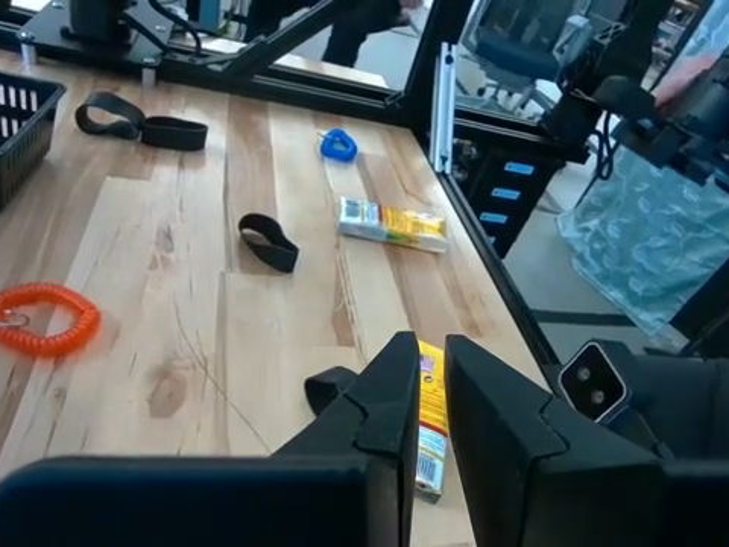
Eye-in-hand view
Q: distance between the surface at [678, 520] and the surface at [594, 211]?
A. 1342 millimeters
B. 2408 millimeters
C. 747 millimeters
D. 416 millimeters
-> B.
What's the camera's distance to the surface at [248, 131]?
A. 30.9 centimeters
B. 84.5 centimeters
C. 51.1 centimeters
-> C.
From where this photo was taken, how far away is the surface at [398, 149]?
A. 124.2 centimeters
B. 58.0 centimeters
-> B.
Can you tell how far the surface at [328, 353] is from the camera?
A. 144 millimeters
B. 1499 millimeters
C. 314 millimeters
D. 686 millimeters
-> C.
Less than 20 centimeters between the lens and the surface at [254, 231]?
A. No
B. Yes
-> A.
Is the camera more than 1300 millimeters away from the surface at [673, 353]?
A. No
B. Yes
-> B.
